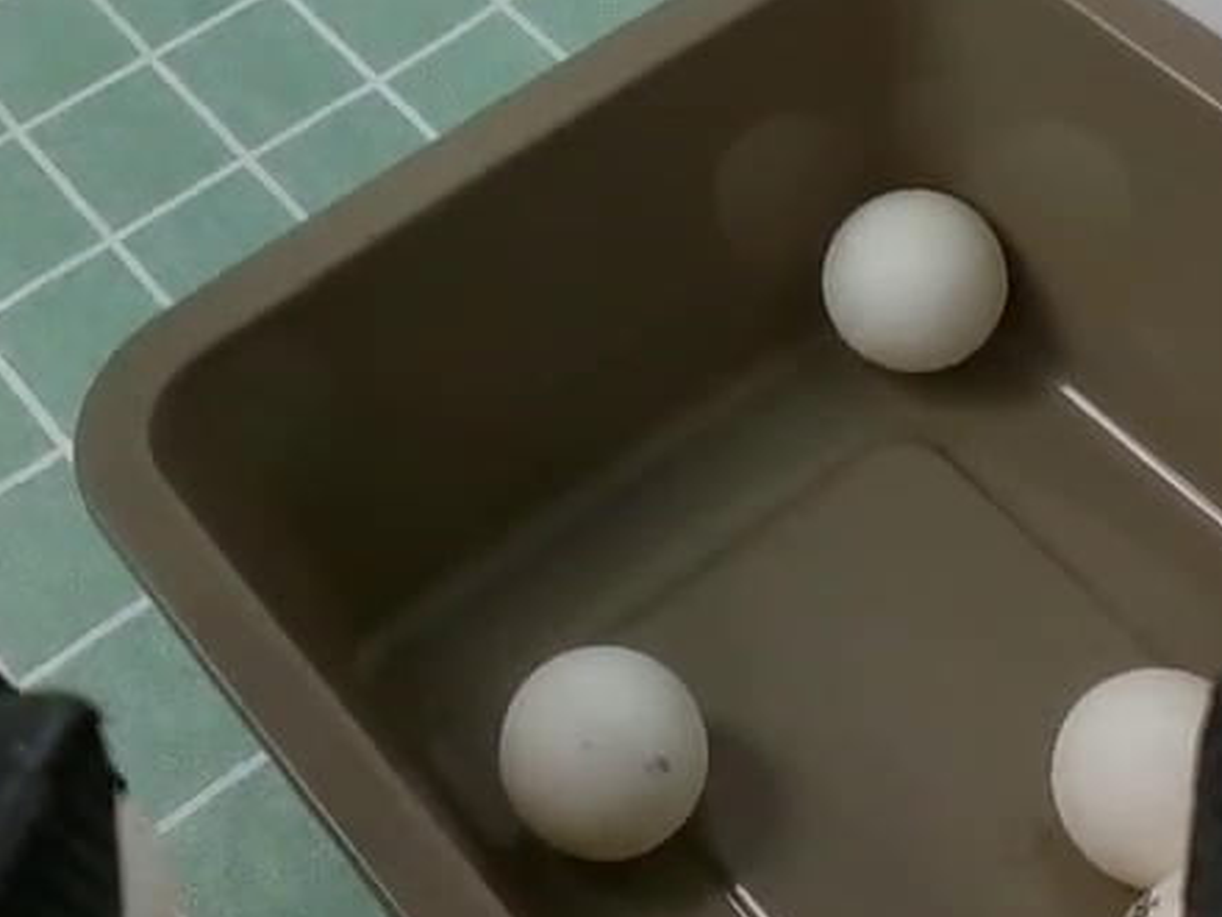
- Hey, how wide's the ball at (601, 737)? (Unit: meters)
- 0.040 m.
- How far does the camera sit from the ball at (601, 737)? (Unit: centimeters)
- 47.4 cm.
